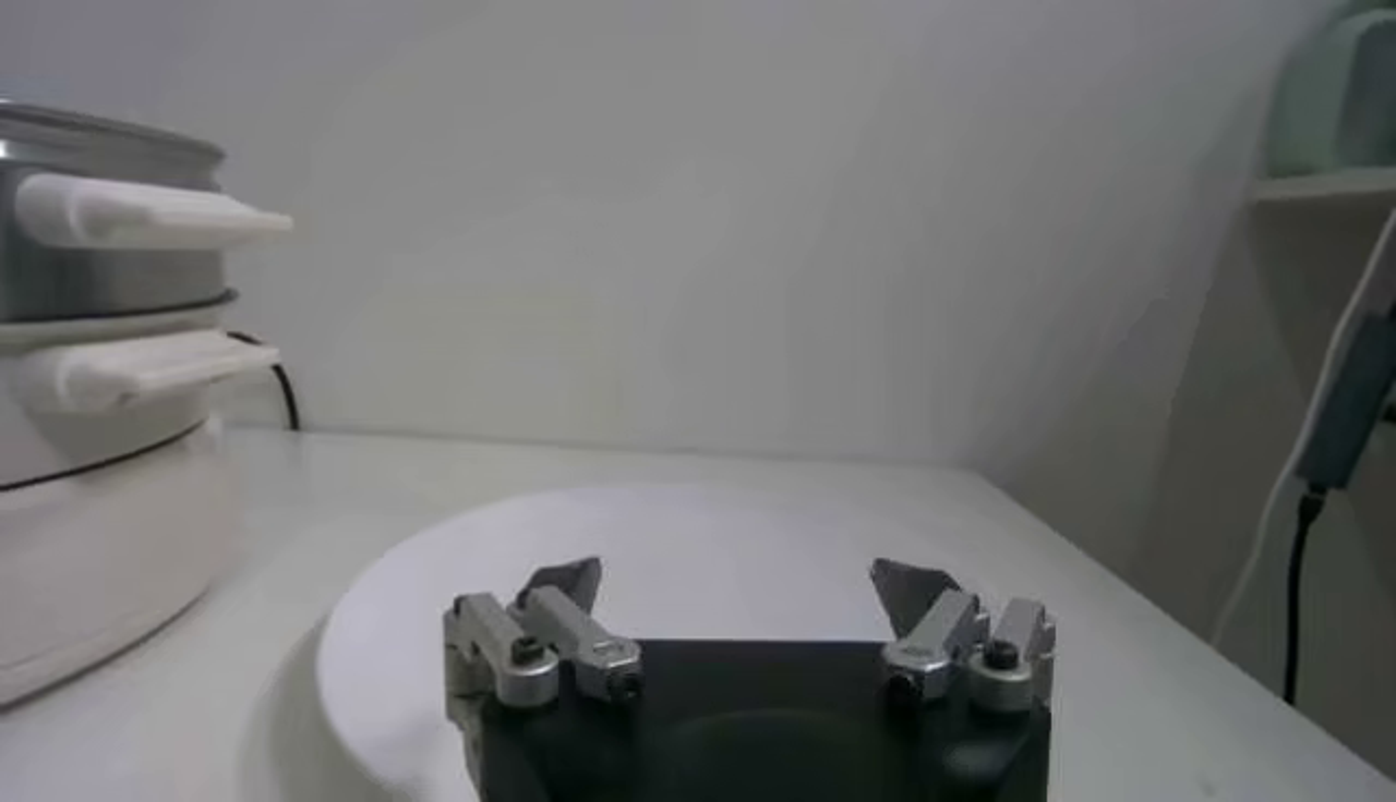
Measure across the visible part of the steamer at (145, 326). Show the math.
Actual span: about 21.0 cm
Edges: (145, 129), (145, 633)
Span in the image = 633 - 129 = 504 px
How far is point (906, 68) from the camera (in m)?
0.59
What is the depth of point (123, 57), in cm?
57.5
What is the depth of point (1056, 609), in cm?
41.4
